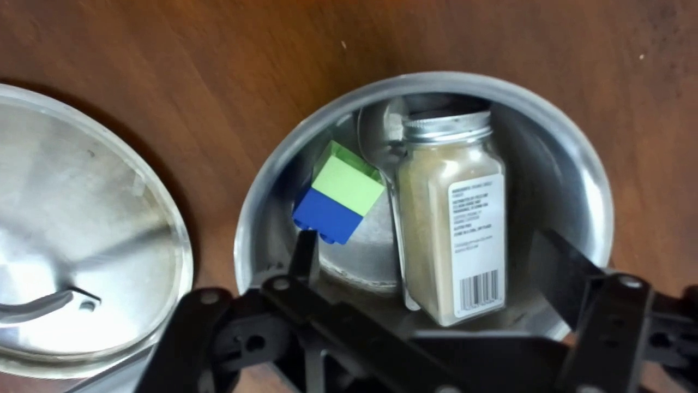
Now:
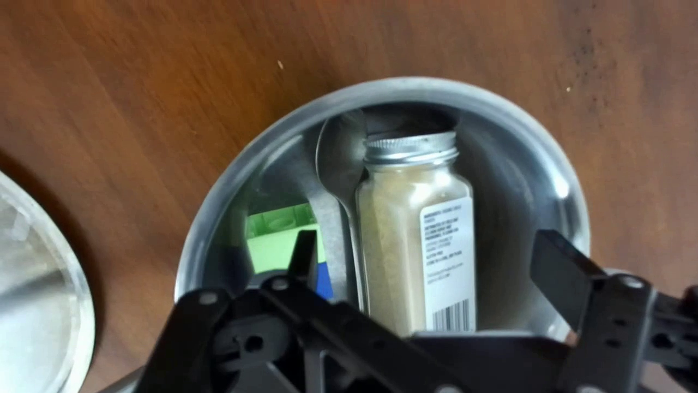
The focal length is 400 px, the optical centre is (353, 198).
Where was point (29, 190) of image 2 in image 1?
[143, 156]
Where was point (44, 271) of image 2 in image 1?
[156, 221]
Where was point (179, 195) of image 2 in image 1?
[257, 161]
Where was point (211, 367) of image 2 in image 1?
on the gripper
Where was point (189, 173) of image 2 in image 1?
[265, 143]
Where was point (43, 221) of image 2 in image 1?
[154, 181]
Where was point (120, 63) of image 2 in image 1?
[209, 48]
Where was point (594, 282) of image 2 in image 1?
on the gripper
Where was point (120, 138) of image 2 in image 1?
[210, 114]
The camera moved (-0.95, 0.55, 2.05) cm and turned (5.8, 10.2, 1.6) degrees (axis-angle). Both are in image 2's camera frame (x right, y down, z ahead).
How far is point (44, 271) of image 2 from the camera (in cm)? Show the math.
Match in image 1: (156, 221)
Lens distortion: small
Corrected for the turn = (156, 221) rotated by (-5.8, -10.2, -1.6) degrees = (56, 275)
Disparity in x = 56 - 44 = 12 px
Pixels from centre = 56 - 353 = -297 px
Depth = (focal length * move right - pixels from centre * move ahead) / disparity = (400 * (-0.95) - (-297) * 2.05) / 12 = (-380 - (-608.85)) / 12 = 228.85 / 12 = 19.1 cm
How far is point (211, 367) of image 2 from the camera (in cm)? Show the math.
Match in image 1: it moves with the camera, so can't triangulate
Depth by eye ≈ 9.1 cm
